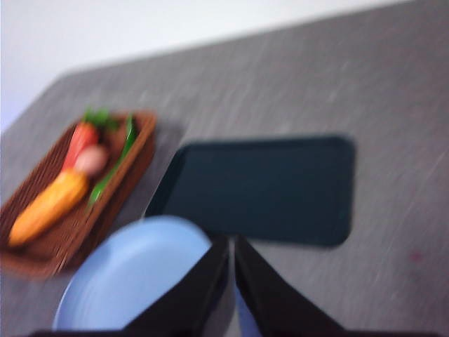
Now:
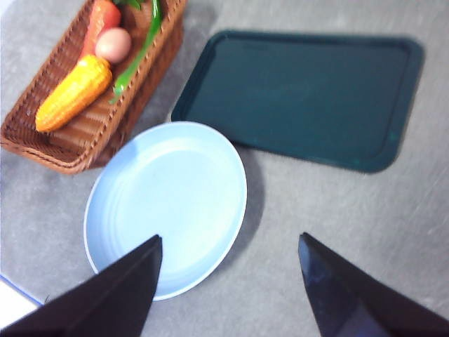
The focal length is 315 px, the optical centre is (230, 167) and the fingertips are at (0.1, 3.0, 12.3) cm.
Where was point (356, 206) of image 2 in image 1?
[322, 281]
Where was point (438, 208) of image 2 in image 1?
[395, 274]
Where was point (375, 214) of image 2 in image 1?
[341, 286]
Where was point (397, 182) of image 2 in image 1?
[355, 253]
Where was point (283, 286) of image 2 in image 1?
out of view
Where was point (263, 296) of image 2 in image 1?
out of view
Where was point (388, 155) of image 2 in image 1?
[341, 232]
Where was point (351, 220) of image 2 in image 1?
[320, 295]
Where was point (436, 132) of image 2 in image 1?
[378, 207]
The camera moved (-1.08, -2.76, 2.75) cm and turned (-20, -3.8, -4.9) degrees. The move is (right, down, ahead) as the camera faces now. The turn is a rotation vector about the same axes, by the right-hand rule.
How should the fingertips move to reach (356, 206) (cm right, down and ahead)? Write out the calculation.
In image 1: (322, 281)
Lens distortion: small
Without the rotation = (322, 281) rotated by (20, 3.8, 4.9) degrees = (333, 175)
Shift in y = 175 - 206 = -31 px
Pixels from centre = 175 - 167 = 8 px
Depth = (focal length × move down - pixels from centre × move ahead) / shift = (315 × (-2.76) - 8 × 2.75) / (-31) = (-869.4 - 22) / (-31) = -891.4 / (-31) = 28.8 cm
Right of the camera = (x - centre x) × depth / focal length = (356 - 230) × 28.8 / 315 = 11.5 cm
Down from the camera = (y - centre y) × depth / focal length = (206 - 167) × 28.8 / 315 = 3.6 cm
Offset = (right, down, depth) - fingertips = (11.5, 3.6, 28.8) - (0.1, 3.0, 12.3) = (11.4, 0.6, 16.5) cm
If I closed now, would that point be between the fingertips? no
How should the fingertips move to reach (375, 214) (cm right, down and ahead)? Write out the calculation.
In image 1: (341, 286)
Lens distortion: small
Without the rotation = (341, 286) rotated by (20, 3.8, 4.9) degrees = (351, 182)
Shift in y = 182 - 214 = -32 px
Pixels from centre = 182 - 167 = 15 px
Depth = (focal length × move down - pixels from centre × move ahead) / shift = (315 × (-2.76) - 15 × 2.75) / (-32) = (-869.4 - 41.25) / (-32) = -910.65 / (-32) = 28.5 cm
Right of the camera = (x - centre x) × depth / focal length = (375 - 230) × 28.5 / 315 = 13.1 cm
Down from the camera = (y - centre y) × depth / focal length = (214 - 167) × 28.5 / 315 = 4.3 cm
Offset = (right, down, depth) - fingertips = (13.1, 4.3, 28.5) - (0.1, 3.0, 12.3) = (13.0, 1.3, 16.2) cm
If I closed now, would that point be between the fingertips? no
